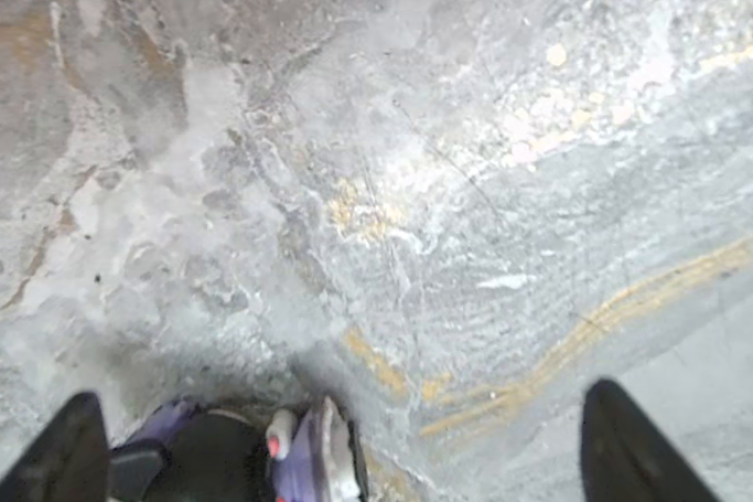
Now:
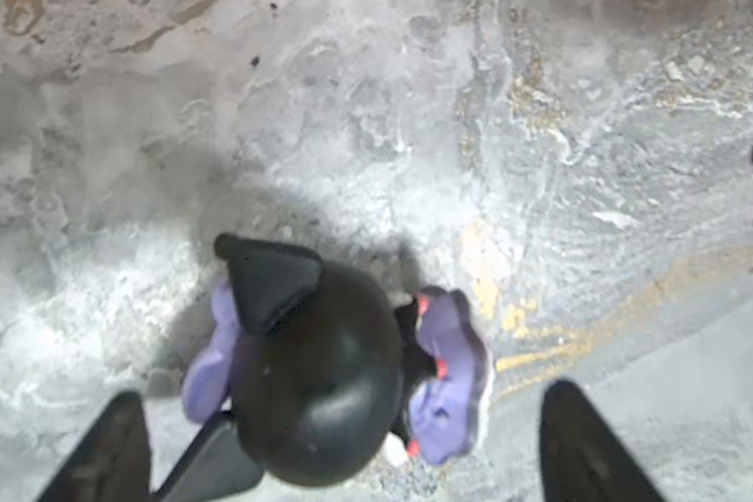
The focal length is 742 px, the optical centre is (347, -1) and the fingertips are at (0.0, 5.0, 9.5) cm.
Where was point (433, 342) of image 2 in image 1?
[283, 481]
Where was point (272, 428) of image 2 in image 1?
out of view
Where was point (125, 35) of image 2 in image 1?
[2, 296]
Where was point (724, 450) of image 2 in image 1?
out of view
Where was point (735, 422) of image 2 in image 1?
out of view
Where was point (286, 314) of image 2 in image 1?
[150, 489]
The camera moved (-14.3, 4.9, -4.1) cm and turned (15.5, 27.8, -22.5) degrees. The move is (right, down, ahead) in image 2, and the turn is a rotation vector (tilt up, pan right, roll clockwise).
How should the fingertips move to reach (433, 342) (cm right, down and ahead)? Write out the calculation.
In image 1: (283, 481)
Lens distortion: small
Without the rotation = (283, 481) rotated by (-15.5, -27.8, 22.5) degrees = (-606, 872)
Disparity in x = -606 - 433 = -1039 px
Pixels from centre = -606 - 347 = -953 px
Depth = (focal length * move right - pixels from centre * move ahead) / disparity = (742 * (-14.3) - (-953) * (-4.1)) / (-1039) = (-10610.6 - 3907.3) / (-1039) = -14517.9 / (-1039) = 14.0 cm
Right of the camera ~ 1.6 cm
Down from the camera ~ 6.1 cm
Offset = (right, down, depth) - fingertips = (1.6, 6.1, 14.0) - (0.0, 5.0, 9.5) = (1.6, 1.1, 4.5) cm
Between the fingers? no
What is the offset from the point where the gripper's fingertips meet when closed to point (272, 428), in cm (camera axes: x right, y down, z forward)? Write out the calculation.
In image 1: out of view, so can't triangulate
Estimated depth ~ 12.8 cm
Right of the camera ~ -1.3 cm
Down from the camera ~ 6.9 cm
Offset = (right, down, depth) - fingertips = (-1.3, 6.9, 12.8) - (0.0, 5.0, 9.5) = (-1.3, 1.9, 3.3) cm
Between the fingers? no
